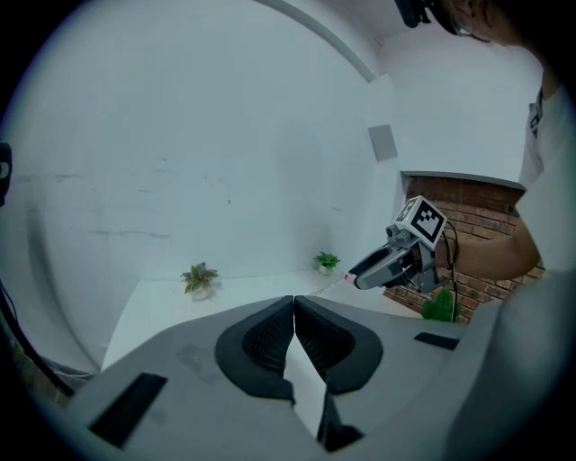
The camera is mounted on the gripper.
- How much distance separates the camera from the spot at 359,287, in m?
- ~0.20 m.
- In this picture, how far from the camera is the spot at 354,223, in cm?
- ~73 cm.
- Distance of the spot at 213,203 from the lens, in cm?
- ~35 cm.
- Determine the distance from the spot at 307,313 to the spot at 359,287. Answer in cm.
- ~16 cm.
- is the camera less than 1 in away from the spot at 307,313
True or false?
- False.
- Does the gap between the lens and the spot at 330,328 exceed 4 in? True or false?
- False.
